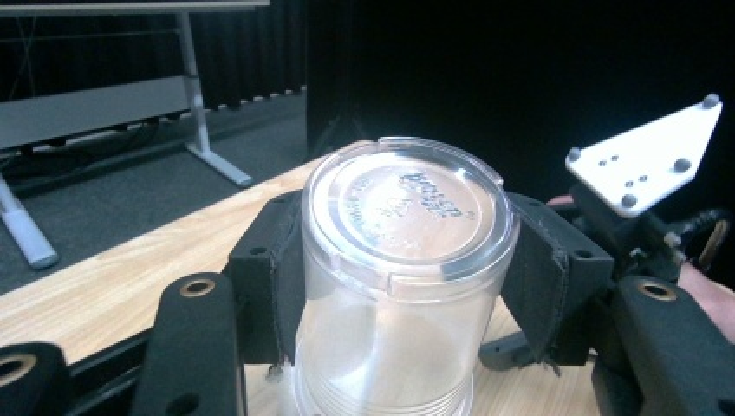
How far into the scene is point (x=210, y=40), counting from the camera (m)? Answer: Somewhere near 2.084 meters.
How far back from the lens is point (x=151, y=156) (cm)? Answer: I'd estimate 178.5 centimeters.
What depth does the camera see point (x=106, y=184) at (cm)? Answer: 156.3 centimeters.
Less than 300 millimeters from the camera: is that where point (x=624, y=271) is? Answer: Yes
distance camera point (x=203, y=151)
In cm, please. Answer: Approximately 177.5 centimeters.
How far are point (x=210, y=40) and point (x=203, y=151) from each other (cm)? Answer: Straight line: 74.0 centimeters.
